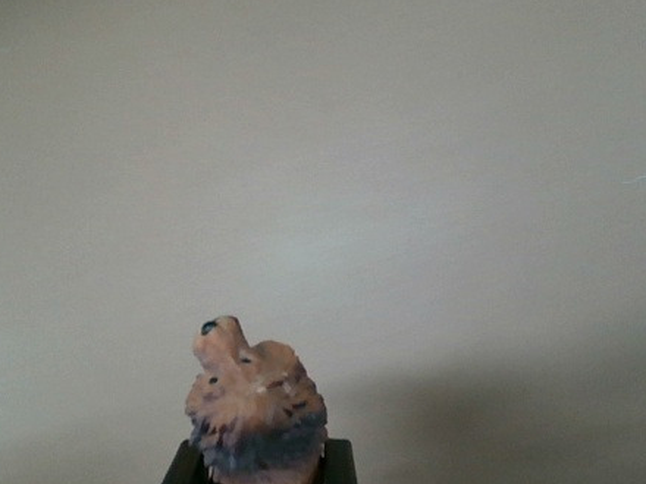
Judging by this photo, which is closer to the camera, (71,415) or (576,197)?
(576,197)

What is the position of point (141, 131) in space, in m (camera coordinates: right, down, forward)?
(-0.107, -0.065, 0.332)

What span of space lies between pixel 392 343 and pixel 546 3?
0.621 feet

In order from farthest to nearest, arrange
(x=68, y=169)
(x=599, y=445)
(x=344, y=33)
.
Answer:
1. (x=68, y=169)
2. (x=344, y=33)
3. (x=599, y=445)

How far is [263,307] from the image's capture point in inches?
12.15

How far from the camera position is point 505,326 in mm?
283

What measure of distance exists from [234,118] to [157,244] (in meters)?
0.08

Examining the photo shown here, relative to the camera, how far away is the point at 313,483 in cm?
14.9

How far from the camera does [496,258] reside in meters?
0.29

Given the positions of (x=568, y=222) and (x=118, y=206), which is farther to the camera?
(x=118, y=206)

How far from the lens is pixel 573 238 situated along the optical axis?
28.1 cm

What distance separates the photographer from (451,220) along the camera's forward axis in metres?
0.29

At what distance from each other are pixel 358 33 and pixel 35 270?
0.24 metres

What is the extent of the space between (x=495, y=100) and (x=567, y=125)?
3.7 cm

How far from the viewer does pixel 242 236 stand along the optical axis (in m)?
0.31

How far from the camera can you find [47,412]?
0.33m

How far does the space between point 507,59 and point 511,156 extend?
0.164 feet

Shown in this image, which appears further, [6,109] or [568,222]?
[6,109]

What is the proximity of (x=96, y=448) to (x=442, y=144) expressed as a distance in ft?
0.85

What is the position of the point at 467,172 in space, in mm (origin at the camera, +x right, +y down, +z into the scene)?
(73, -35, 294)

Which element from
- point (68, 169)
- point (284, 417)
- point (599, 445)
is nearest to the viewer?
point (284, 417)

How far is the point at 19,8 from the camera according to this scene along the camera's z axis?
0.36m

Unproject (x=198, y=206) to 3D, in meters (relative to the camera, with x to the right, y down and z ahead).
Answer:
(-0.070, -0.020, 0.321)
